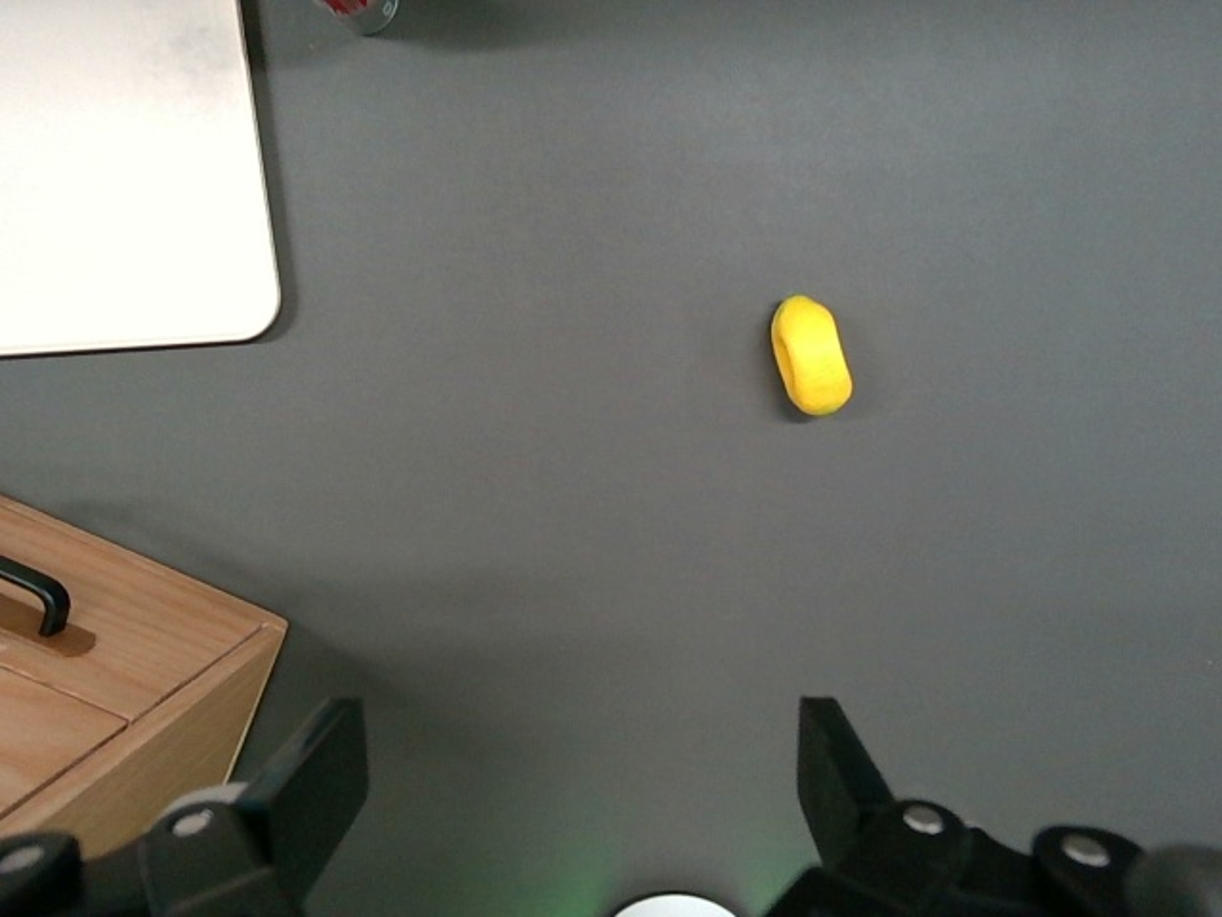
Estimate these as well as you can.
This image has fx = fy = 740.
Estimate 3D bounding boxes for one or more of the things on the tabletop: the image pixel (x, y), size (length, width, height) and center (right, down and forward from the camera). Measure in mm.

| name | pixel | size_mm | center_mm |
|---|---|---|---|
| yellow foam peanut | [812, 365] | [81, 43, 56] | [135, -72, 515] |

